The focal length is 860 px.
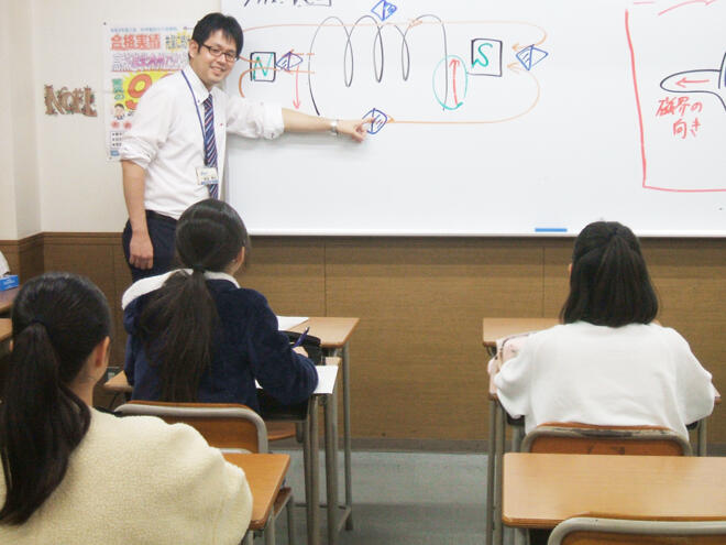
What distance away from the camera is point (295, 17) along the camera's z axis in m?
3.73

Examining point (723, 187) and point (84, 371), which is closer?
point (84, 371)

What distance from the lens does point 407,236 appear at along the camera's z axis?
3.84 metres

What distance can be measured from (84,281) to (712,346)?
319cm

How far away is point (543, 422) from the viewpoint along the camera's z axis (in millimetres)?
2131

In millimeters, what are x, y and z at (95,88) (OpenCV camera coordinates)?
(-1229, -843, 3951)

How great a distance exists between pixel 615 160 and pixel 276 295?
5.33 ft

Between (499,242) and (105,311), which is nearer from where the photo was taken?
(105,311)

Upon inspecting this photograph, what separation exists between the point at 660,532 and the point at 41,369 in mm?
985

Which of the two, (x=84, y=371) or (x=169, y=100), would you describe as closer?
(x=84, y=371)

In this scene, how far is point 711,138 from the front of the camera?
366cm

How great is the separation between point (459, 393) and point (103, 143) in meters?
2.01

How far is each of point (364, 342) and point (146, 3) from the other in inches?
71.7

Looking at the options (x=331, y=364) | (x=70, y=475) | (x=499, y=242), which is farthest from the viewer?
(x=499, y=242)

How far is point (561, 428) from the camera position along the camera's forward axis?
6.45ft

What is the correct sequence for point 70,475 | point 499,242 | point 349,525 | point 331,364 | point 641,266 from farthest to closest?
point 499,242
point 349,525
point 331,364
point 641,266
point 70,475

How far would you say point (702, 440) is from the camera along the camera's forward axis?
253 cm

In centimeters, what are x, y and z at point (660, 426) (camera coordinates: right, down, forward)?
(68, 35, 198)

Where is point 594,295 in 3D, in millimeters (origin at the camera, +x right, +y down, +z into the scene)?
(576, 57, 2143)

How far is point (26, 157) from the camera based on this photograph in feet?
12.9

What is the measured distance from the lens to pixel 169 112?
11.5 feet

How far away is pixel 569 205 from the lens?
12.3 ft

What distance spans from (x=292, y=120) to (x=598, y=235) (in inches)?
74.6
